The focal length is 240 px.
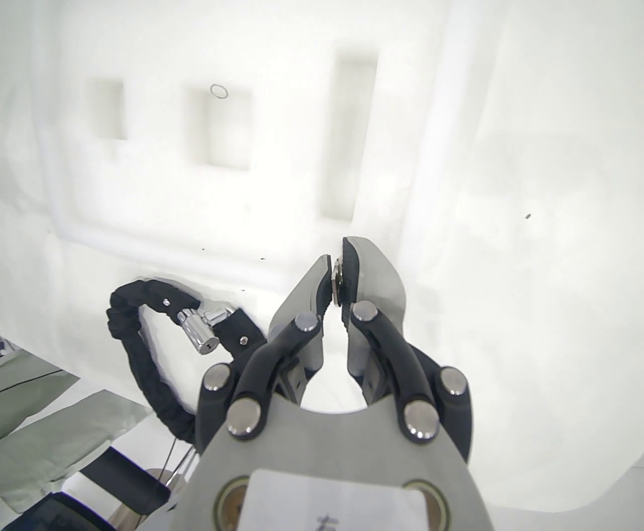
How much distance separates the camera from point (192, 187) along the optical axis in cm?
18.9

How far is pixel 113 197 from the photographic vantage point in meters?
0.203

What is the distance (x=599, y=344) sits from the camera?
17.2 cm

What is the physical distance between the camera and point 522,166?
0.149m

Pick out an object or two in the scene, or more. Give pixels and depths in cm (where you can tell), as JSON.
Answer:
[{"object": "lock barrel", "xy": [202, 329], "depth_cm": 20.7}, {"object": "key", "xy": [334, 282]}]

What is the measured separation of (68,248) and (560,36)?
0.466 meters

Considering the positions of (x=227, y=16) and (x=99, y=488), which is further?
(x=99, y=488)

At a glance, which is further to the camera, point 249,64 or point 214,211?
point 214,211

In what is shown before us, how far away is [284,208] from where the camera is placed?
0.602 feet

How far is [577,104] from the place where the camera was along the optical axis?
13.2 centimetres

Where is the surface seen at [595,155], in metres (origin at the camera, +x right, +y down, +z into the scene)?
(0.162, -0.063, 0.138)

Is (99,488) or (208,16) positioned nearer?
(208,16)

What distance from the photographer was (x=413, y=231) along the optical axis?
17.4 cm

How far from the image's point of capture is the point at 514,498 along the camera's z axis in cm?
23.7

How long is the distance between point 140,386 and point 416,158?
374 millimetres

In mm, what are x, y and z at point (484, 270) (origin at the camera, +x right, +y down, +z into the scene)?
(111, 9, 174)

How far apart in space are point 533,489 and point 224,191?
0.411 m

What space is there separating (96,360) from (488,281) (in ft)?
1.574
